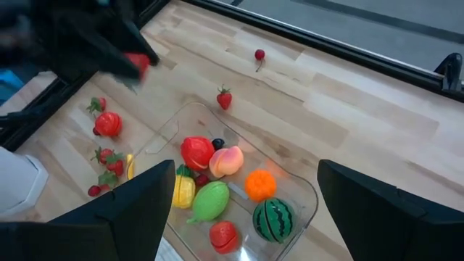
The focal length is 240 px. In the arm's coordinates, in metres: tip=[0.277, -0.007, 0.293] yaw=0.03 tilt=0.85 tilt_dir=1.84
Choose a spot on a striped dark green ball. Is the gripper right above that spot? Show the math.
Striped dark green ball: pixel (273, 219)
Going straight down, the gripper lands at: (285, 221)
Offset right in the image ≈ -0.015 m
Offset up in the image ≈ 0.003 m
Image right, in the arm's axes = (cos(yaw), sin(yaw)) = (cos(0.03), sin(0.03)) = (1.000, 0.030)
Image up, in the arm's axes = (-sin(yaw), cos(yaw)) = (-0.030, 1.000)
Move = offset right × image right + offset up × image up = -0.015 × (1.000, 0.030) + 0.003 × (-0.030, 1.000) = (-0.015, 0.003) m
New position = tip + move = (0.277, -0.007) + (-0.015, 0.003) = (0.262, -0.004) m
Distance to move = √((-0.015)² + 0.003²) = 0.015 m
Lined up (within 0.02 m)? 0.015 < 0.02, so yes
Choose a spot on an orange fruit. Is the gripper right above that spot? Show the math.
Orange fruit: pixel (259, 184)
Going straight down, the gripper lands at: (285, 221)
Offset right in the image ≈ -0.035 m
Offset up in the image ≈ 0.057 m
Image right, in the arm's axes = (cos(yaw), sin(yaw)) = (cos(0.03), sin(0.03)) = (1.000, 0.030)
Image up, in the arm's axes = (-sin(yaw), cos(yaw)) = (-0.030, 1.000)
Move = offset right × image right + offset up × image up = -0.035 × (1.000, 0.030) + 0.057 × (-0.030, 1.000) = (-0.037, 0.056) m
New position = tip + move = (0.277, -0.007) + (-0.037, 0.056) = (0.240, 0.049) m
Distance to move = √((-0.037)² + 0.056²) = 0.067 m
Lined up (within 0.02 m)? 0.067 ≥ 0.02, so no
